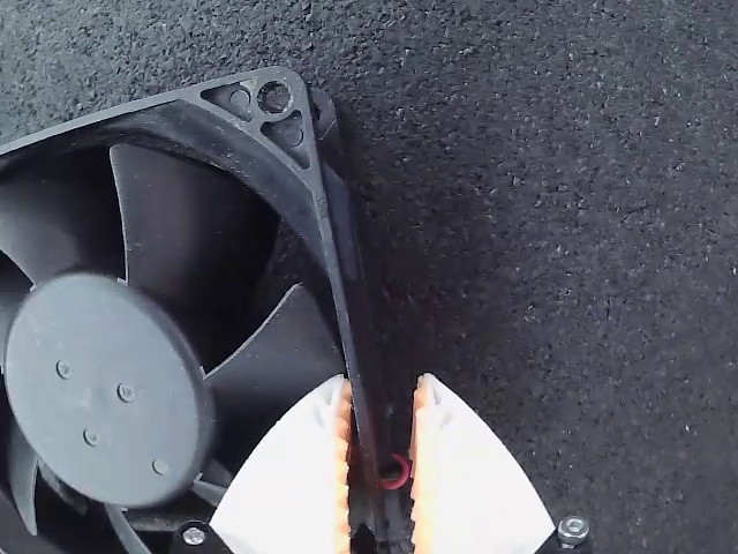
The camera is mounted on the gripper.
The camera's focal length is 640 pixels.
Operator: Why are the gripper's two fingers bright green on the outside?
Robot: They aren't green; the outsides of the gripper's fingers are white.
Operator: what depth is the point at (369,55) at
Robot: 11.2 cm.
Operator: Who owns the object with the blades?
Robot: The photo can't show who owns it, so I can't tell.
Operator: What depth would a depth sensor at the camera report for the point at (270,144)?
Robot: 8.3 cm.
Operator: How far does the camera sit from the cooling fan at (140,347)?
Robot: 9.3 cm.
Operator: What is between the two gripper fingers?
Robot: The edge of the fan's frame
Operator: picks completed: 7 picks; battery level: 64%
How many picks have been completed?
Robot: 7 picks have been completed.
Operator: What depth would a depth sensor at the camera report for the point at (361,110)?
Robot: 11.4 cm.
